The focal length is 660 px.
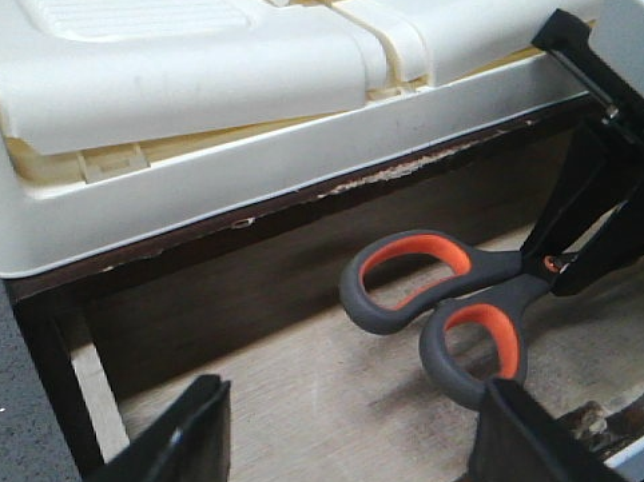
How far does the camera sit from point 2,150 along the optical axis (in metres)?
0.21

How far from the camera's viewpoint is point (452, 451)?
0.904ft

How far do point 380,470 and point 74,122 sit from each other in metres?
0.18

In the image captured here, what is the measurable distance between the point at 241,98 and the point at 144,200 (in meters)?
0.05

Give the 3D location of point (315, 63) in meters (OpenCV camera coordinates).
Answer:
(-0.002, -0.068, 0.252)

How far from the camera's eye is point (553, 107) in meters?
0.33

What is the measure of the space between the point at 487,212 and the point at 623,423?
0.650 ft

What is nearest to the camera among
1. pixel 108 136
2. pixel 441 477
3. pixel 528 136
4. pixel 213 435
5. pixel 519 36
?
pixel 213 435

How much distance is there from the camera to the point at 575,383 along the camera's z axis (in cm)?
30.0

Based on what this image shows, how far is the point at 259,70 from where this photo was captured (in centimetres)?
24.2

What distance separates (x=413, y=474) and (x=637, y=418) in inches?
3.60

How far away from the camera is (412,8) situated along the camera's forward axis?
28.6 centimetres

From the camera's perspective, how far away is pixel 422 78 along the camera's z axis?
0.28 metres

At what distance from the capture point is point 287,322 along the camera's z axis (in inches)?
13.19

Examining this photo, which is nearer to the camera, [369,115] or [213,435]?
[213,435]

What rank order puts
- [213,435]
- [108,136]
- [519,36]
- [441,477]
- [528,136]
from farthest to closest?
[528,136] > [519,36] > [441,477] > [108,136] > [213,435]

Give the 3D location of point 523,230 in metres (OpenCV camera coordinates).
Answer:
(0.120, -0.006, 0.388)

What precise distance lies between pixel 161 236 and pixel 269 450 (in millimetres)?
102

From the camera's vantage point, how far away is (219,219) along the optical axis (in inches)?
10.07

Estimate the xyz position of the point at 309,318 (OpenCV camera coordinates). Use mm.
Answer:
(-6, 39, 336)

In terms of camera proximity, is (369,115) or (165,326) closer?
(369,115)

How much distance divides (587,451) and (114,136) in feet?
0.60
